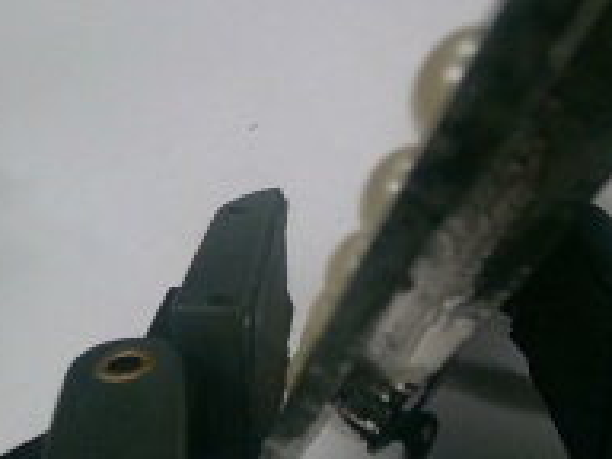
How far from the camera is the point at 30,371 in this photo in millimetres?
179

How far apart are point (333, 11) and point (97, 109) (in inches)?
3.68

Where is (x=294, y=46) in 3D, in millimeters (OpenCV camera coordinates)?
(-4, -66, 248)

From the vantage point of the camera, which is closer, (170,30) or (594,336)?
(594,336)

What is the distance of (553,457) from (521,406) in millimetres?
12

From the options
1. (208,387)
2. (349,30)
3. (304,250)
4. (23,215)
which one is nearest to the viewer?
(208,387)

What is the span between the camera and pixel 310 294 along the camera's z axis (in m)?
0.17

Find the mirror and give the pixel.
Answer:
(562, 94)

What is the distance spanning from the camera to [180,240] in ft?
0.65

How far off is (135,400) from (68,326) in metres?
0.13

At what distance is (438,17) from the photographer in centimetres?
24.0

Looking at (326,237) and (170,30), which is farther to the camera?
(170,30)

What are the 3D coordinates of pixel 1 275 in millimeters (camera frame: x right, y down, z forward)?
(-87, 13, 204)

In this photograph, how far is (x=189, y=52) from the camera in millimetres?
260

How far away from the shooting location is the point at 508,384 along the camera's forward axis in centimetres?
14.9

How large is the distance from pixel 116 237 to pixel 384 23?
0.12 m

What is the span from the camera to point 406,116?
0.688ft

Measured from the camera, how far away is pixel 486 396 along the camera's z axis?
0.15 metres
